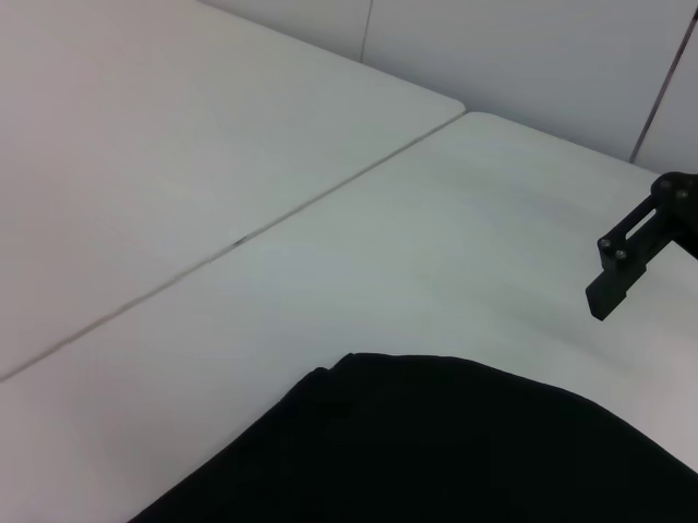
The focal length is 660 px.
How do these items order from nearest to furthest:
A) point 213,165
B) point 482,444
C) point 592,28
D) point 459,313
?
point 482,444 < point 459,313 < point 213,165 < point 592,28

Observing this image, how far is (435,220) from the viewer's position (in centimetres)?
58.3

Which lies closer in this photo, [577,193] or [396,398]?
[396,398]

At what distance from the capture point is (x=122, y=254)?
46.5cm

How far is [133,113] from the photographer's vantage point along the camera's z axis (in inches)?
25.50

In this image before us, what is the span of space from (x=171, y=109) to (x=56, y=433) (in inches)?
16.33

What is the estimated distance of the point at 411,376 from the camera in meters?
0.401

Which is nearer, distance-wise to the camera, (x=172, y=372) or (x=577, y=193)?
(x=172, y=372)

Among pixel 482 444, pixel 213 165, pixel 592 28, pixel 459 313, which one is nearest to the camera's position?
pixel 482 444

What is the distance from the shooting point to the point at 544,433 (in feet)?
1.257

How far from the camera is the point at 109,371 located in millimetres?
375

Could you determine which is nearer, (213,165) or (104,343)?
(104,343)

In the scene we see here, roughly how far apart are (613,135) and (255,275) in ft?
1.689

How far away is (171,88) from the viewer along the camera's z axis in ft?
2.340

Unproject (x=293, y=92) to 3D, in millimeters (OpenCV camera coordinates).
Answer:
(-55, -199, 767)

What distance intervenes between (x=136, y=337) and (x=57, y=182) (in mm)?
193

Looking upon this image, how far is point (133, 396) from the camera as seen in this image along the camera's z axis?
363mm

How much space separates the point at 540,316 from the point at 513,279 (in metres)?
0.046

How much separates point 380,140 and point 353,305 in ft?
0.950

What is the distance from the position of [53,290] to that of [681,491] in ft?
1.256

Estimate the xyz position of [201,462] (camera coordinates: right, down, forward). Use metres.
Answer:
(-0.071, 0.100, 0.336)

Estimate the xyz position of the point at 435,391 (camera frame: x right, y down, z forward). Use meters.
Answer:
(0.056, 0.075, 0.394)

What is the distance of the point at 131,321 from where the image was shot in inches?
16.15
